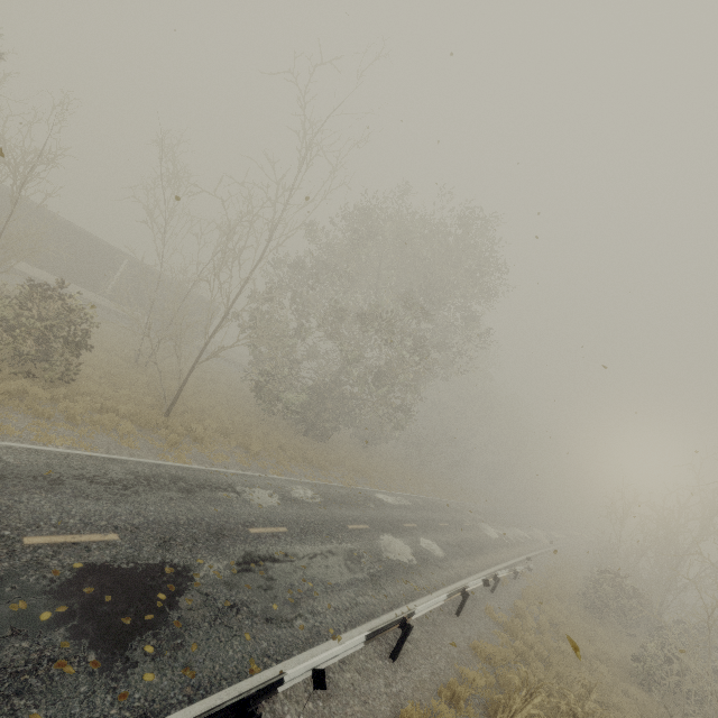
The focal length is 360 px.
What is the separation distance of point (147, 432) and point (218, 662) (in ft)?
31.2

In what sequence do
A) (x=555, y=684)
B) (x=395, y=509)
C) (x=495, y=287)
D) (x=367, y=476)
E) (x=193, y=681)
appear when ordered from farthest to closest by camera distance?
1. (x=367, y=476)
2. (x=495, y=287)
3. (x=395, y=509)
4. (x=555, y=684)
5. (x=193, y=681)

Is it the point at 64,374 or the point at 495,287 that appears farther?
the point at 495,287

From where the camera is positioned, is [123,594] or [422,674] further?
[422,674]

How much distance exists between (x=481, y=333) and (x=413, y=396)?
23.3ft

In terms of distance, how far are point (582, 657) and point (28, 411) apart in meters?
21.9

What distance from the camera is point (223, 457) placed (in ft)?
48.2

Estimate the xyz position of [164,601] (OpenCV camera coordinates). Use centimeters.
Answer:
(-350, 437, 646)

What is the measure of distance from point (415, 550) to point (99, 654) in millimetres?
12865

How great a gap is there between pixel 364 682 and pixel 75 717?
5.30 meters

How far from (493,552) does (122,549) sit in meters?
22.0

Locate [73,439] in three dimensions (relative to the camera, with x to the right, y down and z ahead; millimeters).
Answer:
(-8140, 2287, 10234)

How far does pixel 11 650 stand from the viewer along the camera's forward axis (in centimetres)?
459

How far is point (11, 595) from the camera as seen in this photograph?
204 inches

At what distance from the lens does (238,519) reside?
406 inches

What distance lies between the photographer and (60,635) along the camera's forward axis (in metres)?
5.05

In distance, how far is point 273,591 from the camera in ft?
27.1

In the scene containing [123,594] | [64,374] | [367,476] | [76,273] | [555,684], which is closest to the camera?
[123,594]

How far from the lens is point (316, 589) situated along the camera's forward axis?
9234mm

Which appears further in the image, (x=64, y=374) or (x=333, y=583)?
(x=64, y=374)
